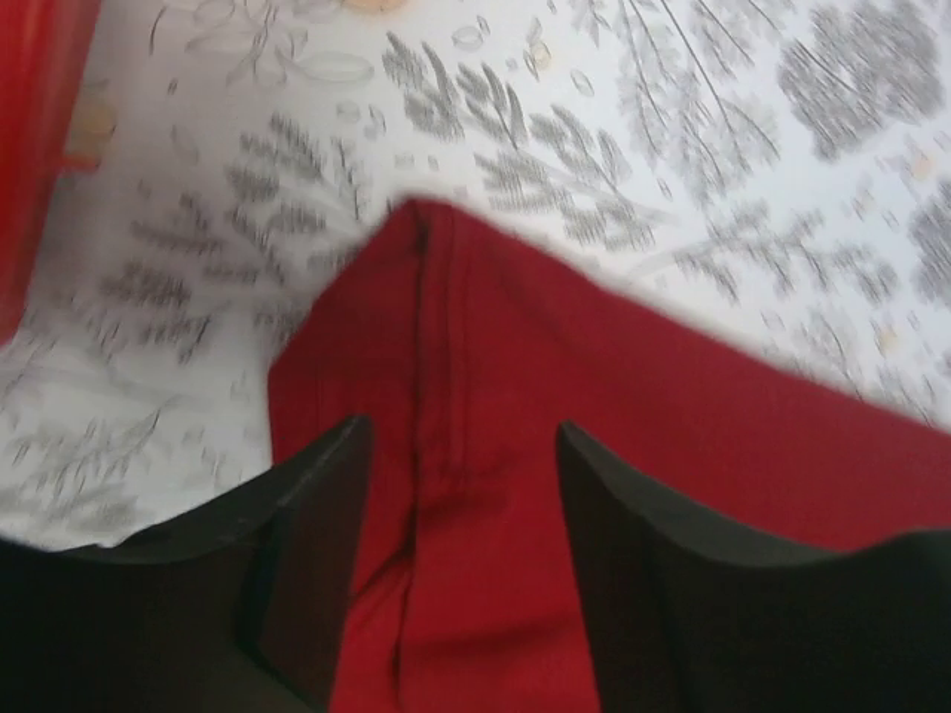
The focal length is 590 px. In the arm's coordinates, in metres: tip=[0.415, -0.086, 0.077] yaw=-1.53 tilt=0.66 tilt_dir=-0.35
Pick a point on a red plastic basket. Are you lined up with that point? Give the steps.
Red plastic basket: at (45, 33)
Where the gripper would land if lowered vertically: (418, 379)
Error right in the picture ≈ -0.075 m
Error up in the picture ≈ 0.084 m
Picture right, in the arm's axes = (cos(yaw), sin(yaw)) = (cos(-1.53), sin(-1.53)) = (0.041, -0.999)
Picture up, in the arm's axes = (-sin(yaw), cos(yaw)) = (0.999, 0.041)
Move = error right × picture right + error up × picture up = -0.075 × (0.041, -0.999) + 0.084 × (0.999, 0.041) = (0.081, 0.078) m
Target = tip + move = (0.415, -0.086) + (0.081, 0.078) = (0.496, -0.008) m
Length of the move = √(0.081² + 0.078²) = 0.112 m
Lined up (within 0.02 m)? 0.112 ≥ 0.02, so no
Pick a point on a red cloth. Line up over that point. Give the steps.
Red cloth: at (456, 334)
Where the gripper would land if lowered vertically: (418, 379)
Error right in the picture ≈ 0.013 m
Error up in the picture ≈ 0.014 m
Picture right, in the arm's axes = (cos(yaw), sin(yaw)) = (cos(-1.53), sin(-1.53)) = (0.041, -0.999)
Picture up, in the arm's axes = (-sin(yaw), cos(yaw)) = (0.999, 0.041)
Move = error right × picture right + error up × picture up = 0.013 × (0.041, -0.999) + 0.014 × (0.999, 0.041) = (0.015, -0.012) m
Target = tip + move = (0.415, -0.086) + (0.015, -0.012) = (0.430, -0.098) m
Length of the move = √(0.015² + (-0.012)²) = 0.019 m
Lined up already (within 0.02 m)? 0.019 < 0.02, so yes
